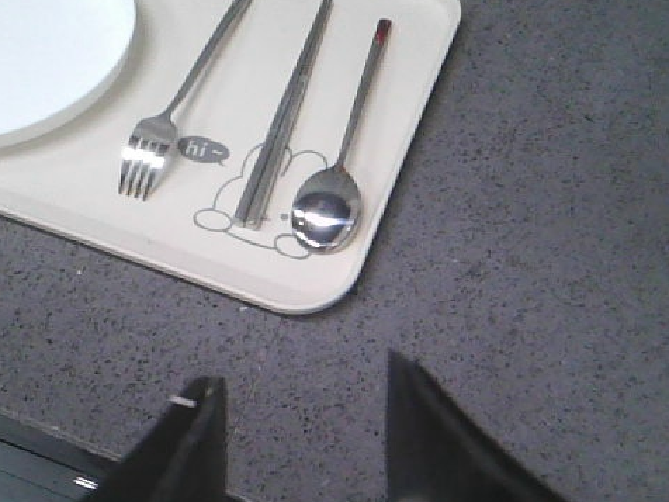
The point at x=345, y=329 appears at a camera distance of 34.1 centimetres.
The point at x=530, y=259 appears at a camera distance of 36.5 centimetres.
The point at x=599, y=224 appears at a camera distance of 37.9 centimetres.
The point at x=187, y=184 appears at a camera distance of 38.4 centimetres.
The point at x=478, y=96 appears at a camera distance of 42.7 centimetres.
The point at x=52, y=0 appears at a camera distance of 45.6 centimetres.
